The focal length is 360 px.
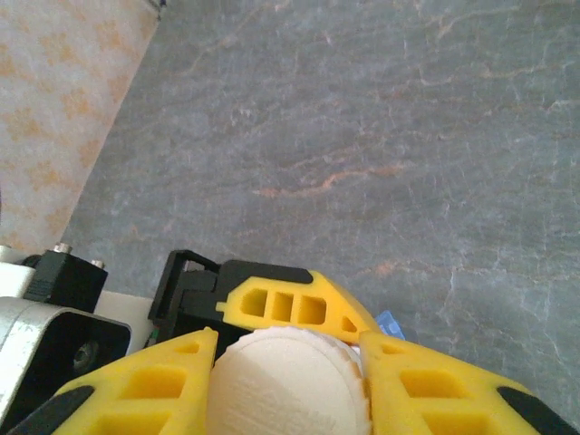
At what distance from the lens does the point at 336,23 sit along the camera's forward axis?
1.464ft

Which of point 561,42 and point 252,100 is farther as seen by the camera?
point 252,100

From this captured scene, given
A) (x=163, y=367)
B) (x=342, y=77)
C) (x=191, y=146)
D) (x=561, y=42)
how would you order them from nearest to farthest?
(x=163, y=367) → (x=561, y=42) → (x=342, y=77) → (x=191, y=146)

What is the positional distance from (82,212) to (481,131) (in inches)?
23.97

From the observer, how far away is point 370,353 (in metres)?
0.079

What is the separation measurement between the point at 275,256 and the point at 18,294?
0.301 metres

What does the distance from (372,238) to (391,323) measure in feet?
0.316

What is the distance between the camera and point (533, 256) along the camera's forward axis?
287 mm

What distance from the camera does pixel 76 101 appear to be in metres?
0.644

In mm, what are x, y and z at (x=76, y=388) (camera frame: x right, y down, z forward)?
(-39, 31, 63)

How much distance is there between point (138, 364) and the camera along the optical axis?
0.071m

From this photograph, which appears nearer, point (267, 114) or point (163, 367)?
point (163, 367)

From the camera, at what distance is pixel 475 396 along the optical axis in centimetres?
6.2

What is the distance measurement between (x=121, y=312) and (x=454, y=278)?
0.884ft

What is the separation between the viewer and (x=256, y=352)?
83 millimetres

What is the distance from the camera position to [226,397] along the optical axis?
80 mm

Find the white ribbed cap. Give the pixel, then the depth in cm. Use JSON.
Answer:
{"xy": [290, 384], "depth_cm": 7.9}

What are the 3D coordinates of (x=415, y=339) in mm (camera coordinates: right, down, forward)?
(108, 111, 313)
